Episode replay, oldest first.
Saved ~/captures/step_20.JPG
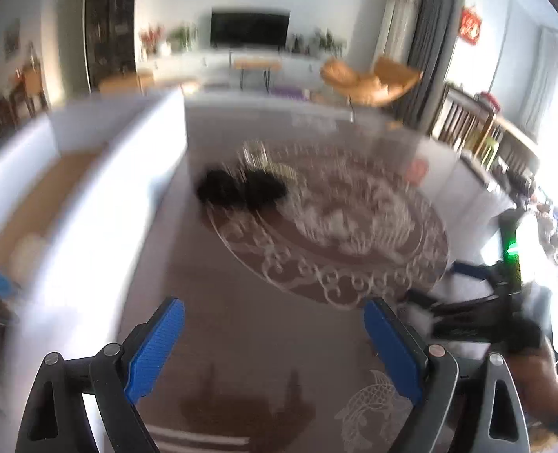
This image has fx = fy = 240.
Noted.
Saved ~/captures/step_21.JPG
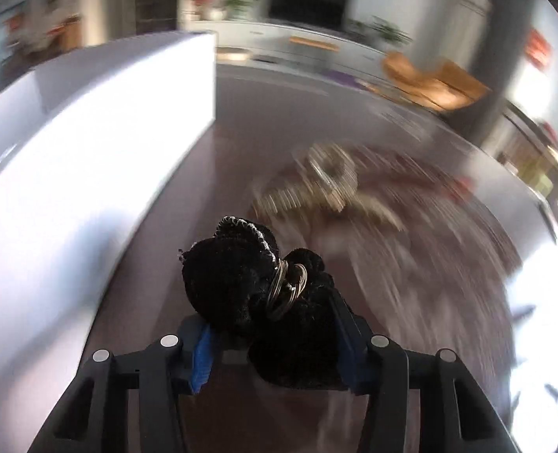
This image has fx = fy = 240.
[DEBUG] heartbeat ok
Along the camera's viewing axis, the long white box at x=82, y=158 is 7 centimetres out.
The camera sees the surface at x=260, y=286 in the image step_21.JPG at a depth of 9 centimetres.
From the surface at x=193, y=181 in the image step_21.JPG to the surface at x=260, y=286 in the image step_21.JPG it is 12 centimetres.
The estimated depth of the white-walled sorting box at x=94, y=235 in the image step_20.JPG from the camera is 14 centimetres.
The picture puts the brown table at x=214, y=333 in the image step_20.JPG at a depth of 18 centimetres.
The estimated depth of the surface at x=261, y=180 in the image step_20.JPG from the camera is 26 centimetres.
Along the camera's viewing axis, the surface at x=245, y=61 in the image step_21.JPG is 203 centimetres out.
